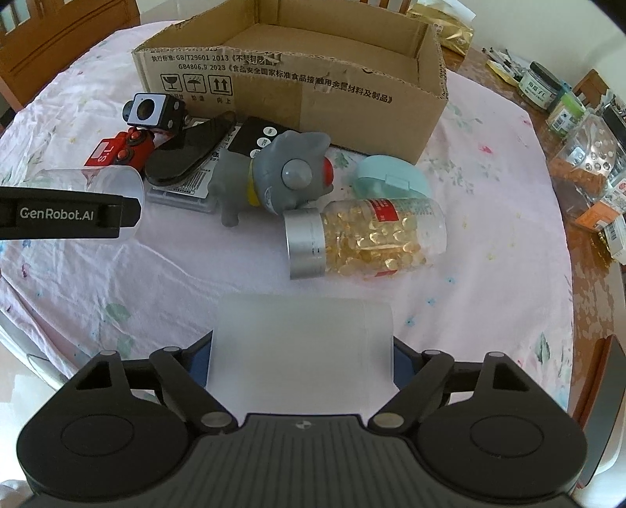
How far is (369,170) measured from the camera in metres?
0.194

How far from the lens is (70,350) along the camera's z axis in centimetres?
14.5

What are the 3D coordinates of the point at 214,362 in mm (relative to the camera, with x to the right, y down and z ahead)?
(-36, 39, 111)

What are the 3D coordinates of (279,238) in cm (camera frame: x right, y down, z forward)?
(-1.5, -1.9, 18.9)

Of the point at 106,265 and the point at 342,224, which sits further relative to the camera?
the point at 106,265

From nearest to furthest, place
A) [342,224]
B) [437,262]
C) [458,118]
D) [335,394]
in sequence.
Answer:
1. [335,394]
2. [342,224]
3. [437,262]
4. [458,118]

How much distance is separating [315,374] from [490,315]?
0.149 meters

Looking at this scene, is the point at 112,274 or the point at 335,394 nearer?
the point at 335,394

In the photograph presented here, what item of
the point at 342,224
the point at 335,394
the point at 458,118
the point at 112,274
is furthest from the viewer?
the point at 458,118

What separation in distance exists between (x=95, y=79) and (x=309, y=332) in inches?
16.97

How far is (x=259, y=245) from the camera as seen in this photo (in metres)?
0.186

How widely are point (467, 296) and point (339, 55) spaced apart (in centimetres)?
30.2

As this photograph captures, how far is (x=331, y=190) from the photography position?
19.1 cm

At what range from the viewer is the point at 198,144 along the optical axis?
19.0 centimetres

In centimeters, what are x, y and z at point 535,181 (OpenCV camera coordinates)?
(26.7, -10.0, 24.6)

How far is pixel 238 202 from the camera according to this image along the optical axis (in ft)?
0.558

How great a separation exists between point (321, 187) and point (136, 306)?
0.449 ft

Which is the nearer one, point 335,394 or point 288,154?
point 335,394

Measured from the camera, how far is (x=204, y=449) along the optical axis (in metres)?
0.045

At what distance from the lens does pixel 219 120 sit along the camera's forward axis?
0.664 feet

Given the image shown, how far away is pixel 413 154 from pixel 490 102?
259 mm

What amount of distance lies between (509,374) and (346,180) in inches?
6.98

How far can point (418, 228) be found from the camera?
5.87 inches
